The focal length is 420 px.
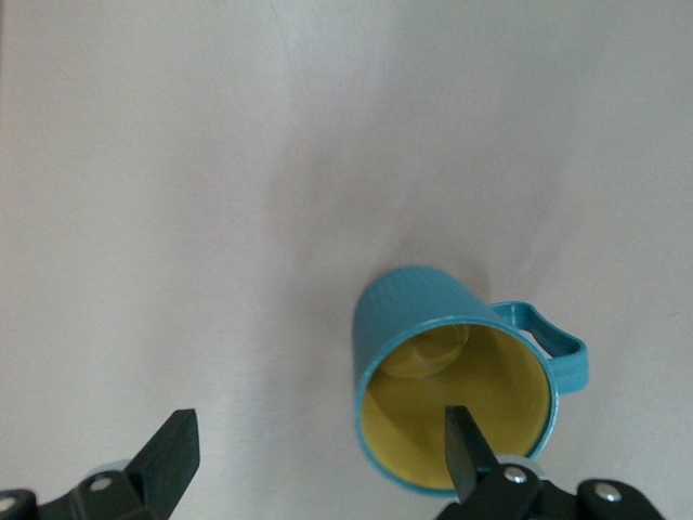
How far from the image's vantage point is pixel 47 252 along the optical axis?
24.5cm

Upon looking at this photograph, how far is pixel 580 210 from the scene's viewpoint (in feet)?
0.808

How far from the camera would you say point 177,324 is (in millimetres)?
257

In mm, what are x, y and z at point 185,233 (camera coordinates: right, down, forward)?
(-95, -17, 244)

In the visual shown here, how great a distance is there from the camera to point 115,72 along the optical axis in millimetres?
225

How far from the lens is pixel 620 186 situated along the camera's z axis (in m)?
0.244

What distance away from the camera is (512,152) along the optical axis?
0.782ft

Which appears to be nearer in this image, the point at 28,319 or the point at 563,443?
the point at 28,319

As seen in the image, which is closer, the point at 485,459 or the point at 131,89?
the point at 485,459

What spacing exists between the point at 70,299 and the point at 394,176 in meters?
0.208

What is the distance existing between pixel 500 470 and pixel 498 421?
0.098 metres

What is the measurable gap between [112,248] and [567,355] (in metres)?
0.248

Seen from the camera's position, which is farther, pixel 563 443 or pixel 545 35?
pixel 563 443

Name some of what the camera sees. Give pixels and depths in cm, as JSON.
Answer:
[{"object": "teal mug", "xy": [433, 314], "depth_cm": 17.5}]

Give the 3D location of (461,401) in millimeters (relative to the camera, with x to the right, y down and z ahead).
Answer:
(60, 74, 222)

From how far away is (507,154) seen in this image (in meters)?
0.238

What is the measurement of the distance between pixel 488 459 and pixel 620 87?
223mm

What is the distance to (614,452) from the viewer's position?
280 mm
